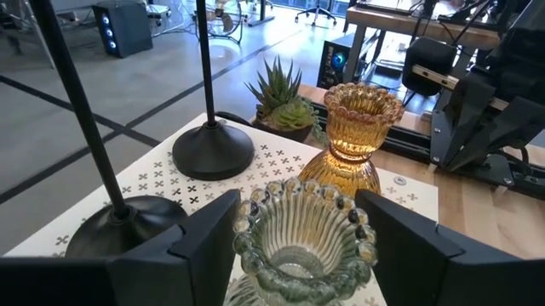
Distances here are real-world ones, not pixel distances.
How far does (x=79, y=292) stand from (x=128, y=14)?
11.266ft

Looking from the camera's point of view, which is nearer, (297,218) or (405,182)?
(297,218)

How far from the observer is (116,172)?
1.583 m

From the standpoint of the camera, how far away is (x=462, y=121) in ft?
0.782

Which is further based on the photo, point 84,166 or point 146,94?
point 146,94

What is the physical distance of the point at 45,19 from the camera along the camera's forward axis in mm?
89

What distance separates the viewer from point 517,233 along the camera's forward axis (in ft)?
1.289

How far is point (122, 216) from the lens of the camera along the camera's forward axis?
0.481ft

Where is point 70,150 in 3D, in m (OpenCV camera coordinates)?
(-1.284, -0.032, 1.718)

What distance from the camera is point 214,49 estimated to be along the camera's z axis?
10.526 ft

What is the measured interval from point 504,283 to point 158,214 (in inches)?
6.17

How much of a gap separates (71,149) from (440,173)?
2006mm

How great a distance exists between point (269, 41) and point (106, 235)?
3755 millimetres

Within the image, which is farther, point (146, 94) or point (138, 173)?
point (146, 94)

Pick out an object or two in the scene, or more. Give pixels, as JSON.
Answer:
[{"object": "grey-green ribbed glass holder", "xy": [302, 246]}]

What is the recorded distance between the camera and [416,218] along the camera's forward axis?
0.077 meters

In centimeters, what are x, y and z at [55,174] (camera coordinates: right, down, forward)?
(-124.1, 10.6, 154.9)

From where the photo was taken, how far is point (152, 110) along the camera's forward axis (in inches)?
83.77
